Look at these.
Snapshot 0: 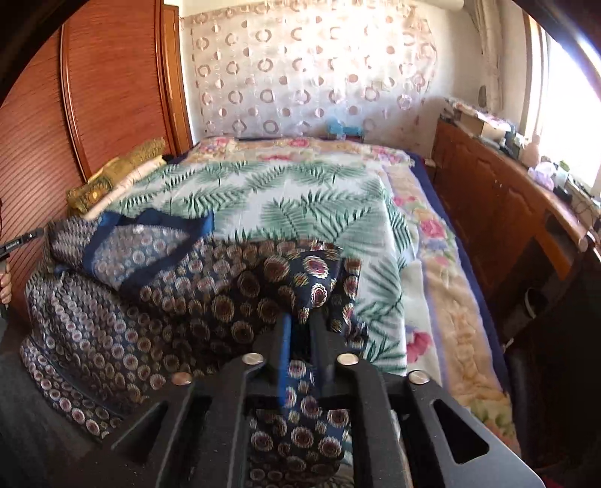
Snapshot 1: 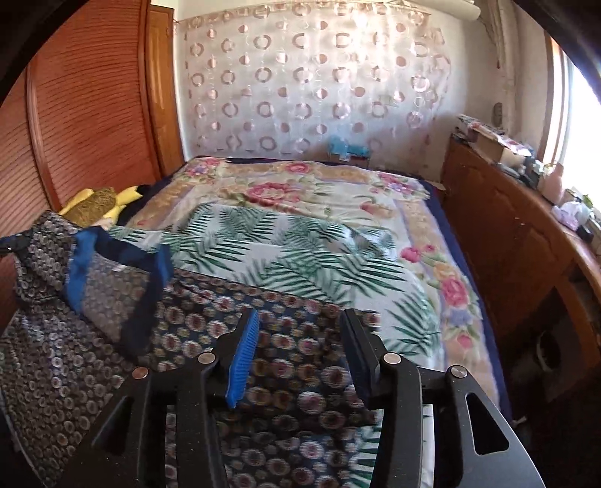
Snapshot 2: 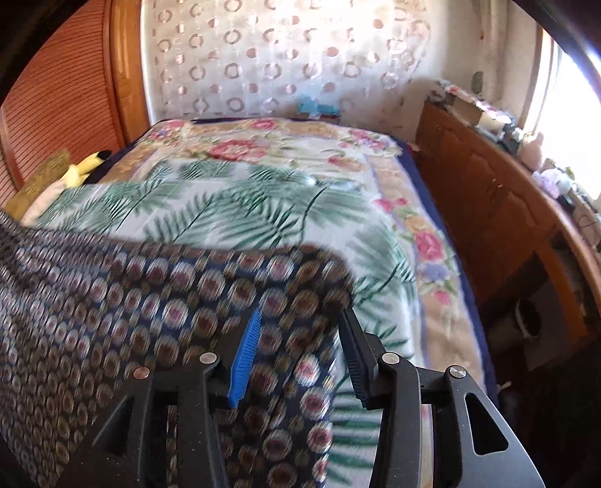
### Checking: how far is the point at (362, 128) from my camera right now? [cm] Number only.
162

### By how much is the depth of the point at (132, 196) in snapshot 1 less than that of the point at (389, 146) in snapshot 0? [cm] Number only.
112

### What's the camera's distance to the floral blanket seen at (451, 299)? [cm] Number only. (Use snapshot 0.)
51

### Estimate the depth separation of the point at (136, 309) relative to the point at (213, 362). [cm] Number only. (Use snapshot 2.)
7

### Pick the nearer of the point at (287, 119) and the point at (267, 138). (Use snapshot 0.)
point at (267, 138)

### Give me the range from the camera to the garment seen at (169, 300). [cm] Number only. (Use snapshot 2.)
16

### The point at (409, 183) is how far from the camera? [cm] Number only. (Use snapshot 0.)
99

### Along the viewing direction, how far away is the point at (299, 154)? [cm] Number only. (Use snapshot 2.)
89

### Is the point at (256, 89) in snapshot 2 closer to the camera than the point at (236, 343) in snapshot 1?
no

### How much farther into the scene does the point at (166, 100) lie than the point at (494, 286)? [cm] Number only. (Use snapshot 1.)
44

